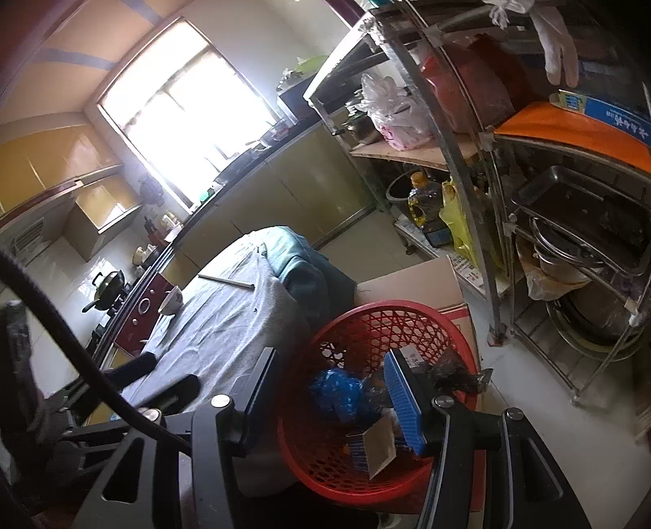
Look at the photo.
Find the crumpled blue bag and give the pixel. x=335, y=392
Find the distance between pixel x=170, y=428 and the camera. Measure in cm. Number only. 6.5
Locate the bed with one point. bed not found
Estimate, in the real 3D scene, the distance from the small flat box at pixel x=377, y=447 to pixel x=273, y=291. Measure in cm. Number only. 24.9
